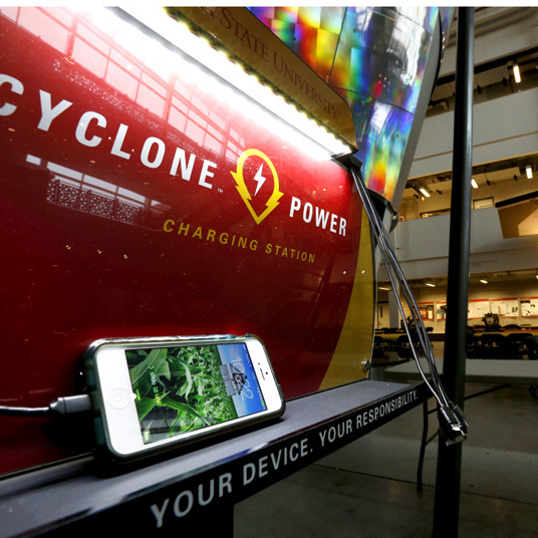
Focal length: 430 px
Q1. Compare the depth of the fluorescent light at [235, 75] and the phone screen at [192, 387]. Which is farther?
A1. the fluorescent light

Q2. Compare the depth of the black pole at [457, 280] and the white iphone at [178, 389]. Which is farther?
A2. the black pole

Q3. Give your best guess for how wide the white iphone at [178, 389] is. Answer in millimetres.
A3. about 67 mm

